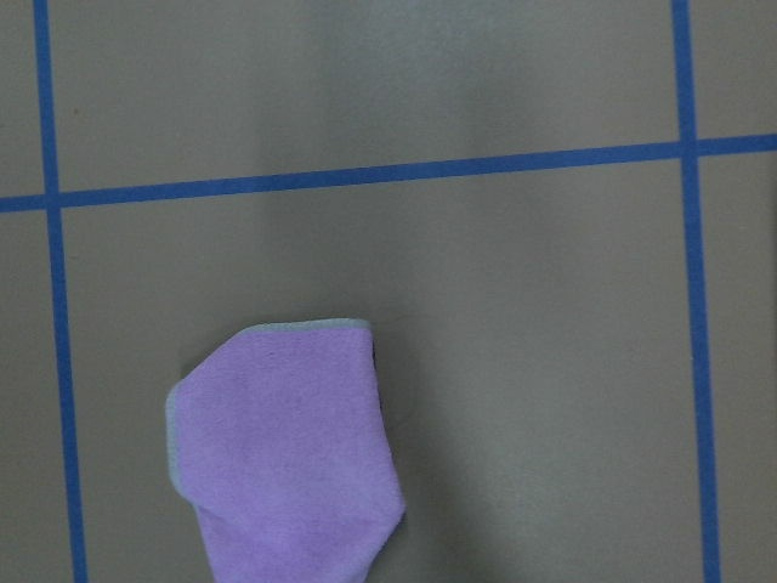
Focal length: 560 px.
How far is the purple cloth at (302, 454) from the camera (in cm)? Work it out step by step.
Actual size ≈ 13.2 cm
Edge pixels: (174, 480), (385, 439)
Size in pixels = √((385 − 174)² + (480 − 439)²) = 215 px
Distance = focal length × actual size ÷ size in pixels = 560 × 13.2 ÷ 215 = 34.4 cm
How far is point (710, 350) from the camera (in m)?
0.334
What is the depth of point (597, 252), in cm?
33.9
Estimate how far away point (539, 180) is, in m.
0.340
